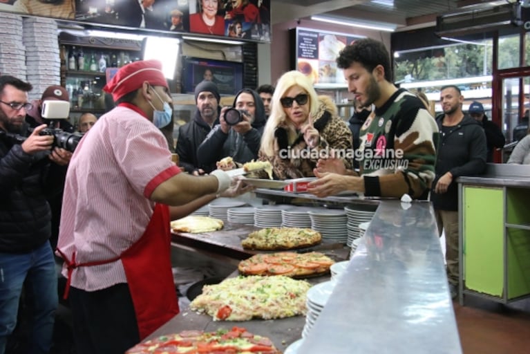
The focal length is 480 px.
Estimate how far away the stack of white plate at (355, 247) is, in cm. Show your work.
Opposite edges: (361, 237), (350, 258)
Actual size ~ 9.0 cm
Size in the image = sqrt((361 - 350)**2 + (258 - 237)**2) = 24 px
Distance = focal length * actual size / size in the image = 480 * 9.0 / 24 = 180.0 cm
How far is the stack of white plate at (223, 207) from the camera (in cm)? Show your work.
Opposite edges: (208, 205), (244, 205)
Actual size ~ 28.5 cm
Size in the image = 244 - 208 = 36 px
Distance = focal length * actual size / size in the image = 480 * 28.5 / 36 = 380.0 cm
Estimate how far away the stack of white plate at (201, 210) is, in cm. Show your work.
Opposite edges: (192, 213), (209, 214)
Actual size ~ 14.1 cm
Size in the image = sqrt((209 - 192)**2 + (214 - 213)**2) = 17 px
Distance = focal length * actual size / size in the image = 480 * 14.1 / 17 = 398.1 cm
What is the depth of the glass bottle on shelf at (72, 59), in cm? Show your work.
Opposite edges: (71, 47), (72, 69)
Actual size ~ 28.5 cm
Size in the image = sqrt((72 - 71)**2 + (69 - 47)**2) = 22 px
Distance = focal length * actual size / size in the image = 480 * 28.5 / 22 = 621.8 cm
